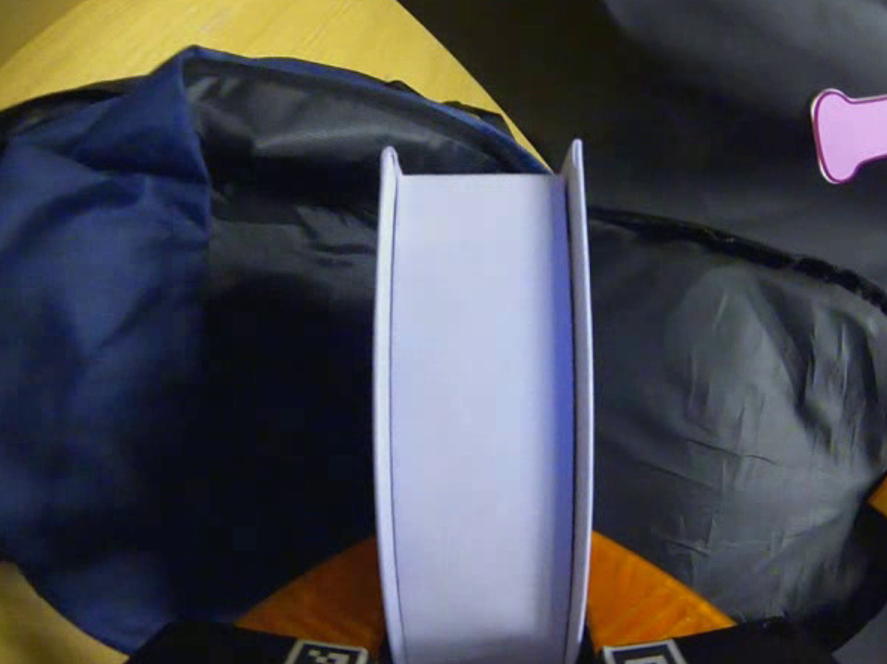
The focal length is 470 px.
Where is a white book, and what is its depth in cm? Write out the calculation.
Location: (481, 428)
Edges: (375, 465), (593, 465)
Span in pixels = 593 − 375 = 218 px
Physical span ≈ 4.2 cm
Distance = focal length × physical span ÷ span in pixels = 470 × 4.2 ÷ 218 = 9.1 cm
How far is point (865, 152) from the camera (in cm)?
39.1
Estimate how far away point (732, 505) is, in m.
0.140
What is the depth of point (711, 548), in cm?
13.7
